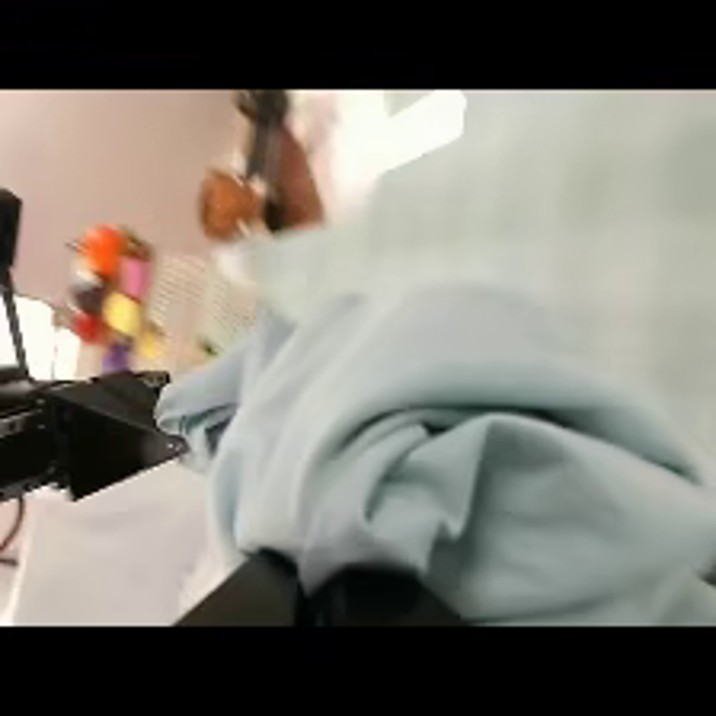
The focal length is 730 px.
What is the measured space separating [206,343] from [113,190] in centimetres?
243.5

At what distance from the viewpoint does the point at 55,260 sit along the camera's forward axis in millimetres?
3136

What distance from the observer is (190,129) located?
3.51 meters

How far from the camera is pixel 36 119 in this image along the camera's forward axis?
120.37 inches

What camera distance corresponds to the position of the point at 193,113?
3510 millimetres

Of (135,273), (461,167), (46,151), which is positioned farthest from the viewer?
(46,151)

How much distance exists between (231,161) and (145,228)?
591 mm

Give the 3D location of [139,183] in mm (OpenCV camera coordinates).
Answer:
(-786, -987, 3362)

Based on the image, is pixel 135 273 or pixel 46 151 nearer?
pixel 135 273

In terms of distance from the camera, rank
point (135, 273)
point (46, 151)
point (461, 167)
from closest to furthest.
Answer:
point (461, 167), point (135, 273), point (46, 151)

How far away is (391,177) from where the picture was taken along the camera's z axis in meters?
0.67

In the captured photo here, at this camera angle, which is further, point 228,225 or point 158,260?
point 228,225

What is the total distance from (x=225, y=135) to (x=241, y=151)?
0.11 m

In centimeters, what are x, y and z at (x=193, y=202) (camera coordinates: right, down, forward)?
(-56.4, -94.5, 353.4)

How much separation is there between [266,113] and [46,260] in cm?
128.5

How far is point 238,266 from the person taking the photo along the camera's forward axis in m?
1.12

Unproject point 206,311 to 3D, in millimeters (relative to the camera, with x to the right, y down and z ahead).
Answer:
(-159, -133, 1118)

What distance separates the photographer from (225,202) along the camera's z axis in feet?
11.06

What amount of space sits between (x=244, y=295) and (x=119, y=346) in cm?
22.0

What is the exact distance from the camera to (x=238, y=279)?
1.13 m

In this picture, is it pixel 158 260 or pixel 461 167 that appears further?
pixel 158 260

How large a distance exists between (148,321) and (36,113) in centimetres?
239.6

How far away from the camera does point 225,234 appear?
11.217 feet
